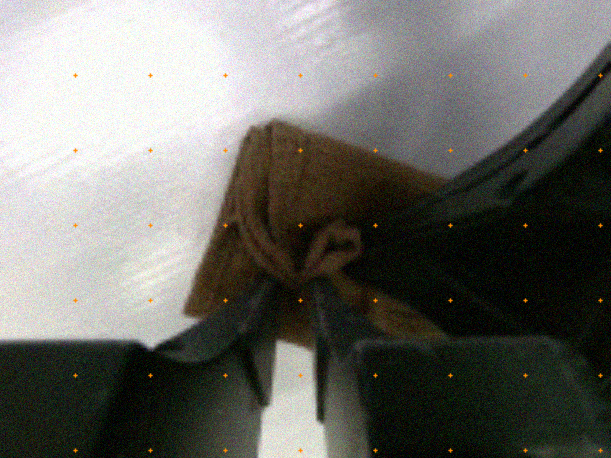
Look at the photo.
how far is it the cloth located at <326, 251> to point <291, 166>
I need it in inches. 1.3 inches or so.
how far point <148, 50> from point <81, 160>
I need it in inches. Roughly 1.8 inches.
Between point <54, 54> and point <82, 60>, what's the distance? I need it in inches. Looks like 0.3 inches.
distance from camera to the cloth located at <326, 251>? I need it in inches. The camera is 5.3 inches from the cloth located at <326, 251>.
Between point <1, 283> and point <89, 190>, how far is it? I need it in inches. Best guess: 2.2 inches.
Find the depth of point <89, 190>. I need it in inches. 5.5 inches, roughly.
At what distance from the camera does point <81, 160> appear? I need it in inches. 5.3 inches.
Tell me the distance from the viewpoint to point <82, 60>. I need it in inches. Depth: 4.9 inches.
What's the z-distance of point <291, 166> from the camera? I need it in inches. Maybe 5.0 inches.
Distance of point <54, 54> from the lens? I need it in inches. 4.8 inches, roughly.
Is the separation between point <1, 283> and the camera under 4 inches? no
